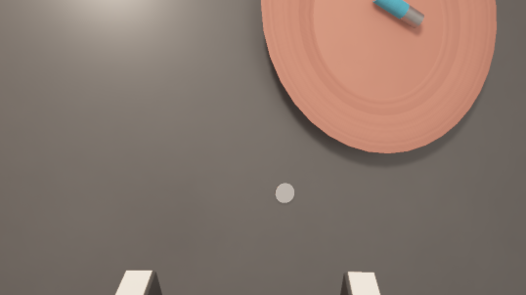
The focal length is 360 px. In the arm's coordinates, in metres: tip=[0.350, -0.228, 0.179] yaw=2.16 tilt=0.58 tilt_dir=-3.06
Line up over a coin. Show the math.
Coin: at (284, 192)
Going straight down, the gripper lands at: (205, 212)
Error right in the image ≈ 0.072 m
Error up in the image ≈ 0.014 m
Image right, in the arm's axes = (cos(yaw), sin(yaw)) = (cos(2.16), sin(2.16)) = (-0.556, 0.831)
Image up, in the arm's axes = (-sin(yaw), cos(yaw)) = (-0.831, -0.556)
Move = error right * image right + error up * image up = 0.072 * (-0.556, 0.831) + 0.014 * (-0.831, -0.556) = (-0.052, 0.052) m
New position = tip + move = (0.350, -0.228) + (-0.052, 0.052) = (0.298, -0.176) m
Length of the move = sqrt((-0.052)^2 + 0.052^2) = 0.074 m
Lined up already (within 0.02 m)? 0.074 >= 0.02, so no
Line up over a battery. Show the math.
Battery: at (398, 7)
Going straight down, the gripper lands at: (205, 212)
Error right in the image ≈ 0.176 m
Error up in the image ≈ 0.183 m
Image right, in the arm's axes = (cos(yaw), sin(yaw)) = (cos(2.16), sin(2.16)) = (-0.556, 0.831)
Image up, in the arm's axes = (-sin(yaw), cos(yaw)) = (-0.831, -0.556)
Move = error right * image right + error up * image up = 0.176 * (-0.556, 0.831) + 0.183 * (-0.831, -0.556) = (-0.250, 0.045) m
New position = tip + move = (0.350, -0.228) + (-0.250, 0.045) = (0.100, -0.183) m
Length of the move = sqrt((-0.250)^2 + 0.045^2) = 0.254 m
Lined up already (within 0.02 m)? 0.254 >= 0.02, so no
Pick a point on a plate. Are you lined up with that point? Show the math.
Plate: at (371, 49)
Going straight down, the gripper lands at: (205, 212)
Error right in the image ≈ 0.157 m
Error up in the image ≈ 0.148 m
Image right, in the arm's axes = (cos(yaw), sin(yaw)) = (cos(2.16), sin(2.16)) = (-0.556, 0.831)
Image up, in the arm's axes = (-sin(yaw), cos(yaw)) = (-0.831, -0.556)
Move = error right * image right + error up * image up = 0.157 * (-0.556, 0.831) + 0.148 * (-0.831, -0.556) = (-0.210, 0.048) m
New position = tip + move = (0.350, -0.228) + (-0.210, 0.048) = (0.140, -0.180) m
Length of the move = sqrt((-0.210)^2 + 0.048^2) = 0.215 m
Lined up (within 0.02 m)? 0.215 >= 0.02, so no
